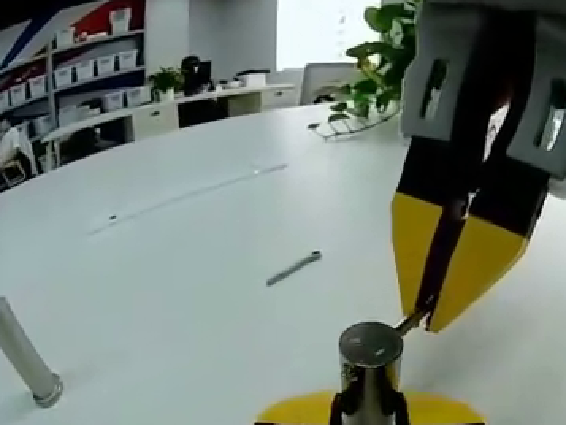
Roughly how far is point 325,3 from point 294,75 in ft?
3.126

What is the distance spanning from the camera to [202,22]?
496.4cm

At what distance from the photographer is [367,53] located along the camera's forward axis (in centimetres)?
66.5

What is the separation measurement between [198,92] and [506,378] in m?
3.752

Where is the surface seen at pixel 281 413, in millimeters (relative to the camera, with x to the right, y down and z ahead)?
(-3, 56, 84)

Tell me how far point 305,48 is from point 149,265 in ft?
12.938

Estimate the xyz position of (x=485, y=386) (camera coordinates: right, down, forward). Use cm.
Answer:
(9.7, 8.7, 12.8)

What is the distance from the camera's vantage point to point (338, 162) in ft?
1.608

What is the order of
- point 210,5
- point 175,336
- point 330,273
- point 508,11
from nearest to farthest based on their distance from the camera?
1. point 508,11
2. point 175,336
3. point 330,273
4. point 210,5

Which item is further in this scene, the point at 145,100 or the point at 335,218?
the point at 145,100

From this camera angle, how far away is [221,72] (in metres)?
5.435

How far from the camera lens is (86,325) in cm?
20.5

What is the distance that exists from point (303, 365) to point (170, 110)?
288.6 centimetres

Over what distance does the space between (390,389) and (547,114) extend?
10.3cm

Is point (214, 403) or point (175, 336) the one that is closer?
point (214, 403)

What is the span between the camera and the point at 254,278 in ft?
0.789

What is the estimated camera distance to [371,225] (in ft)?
0.980

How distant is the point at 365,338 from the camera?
0.097 metres

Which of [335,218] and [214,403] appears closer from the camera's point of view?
[214,403]

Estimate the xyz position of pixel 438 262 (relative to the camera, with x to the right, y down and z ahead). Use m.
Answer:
(0.054, 0.017, 0.108)

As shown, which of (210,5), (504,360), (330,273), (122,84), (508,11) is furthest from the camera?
(210,5)

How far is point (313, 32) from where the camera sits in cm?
350.0

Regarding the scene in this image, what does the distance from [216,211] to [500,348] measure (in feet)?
0.977
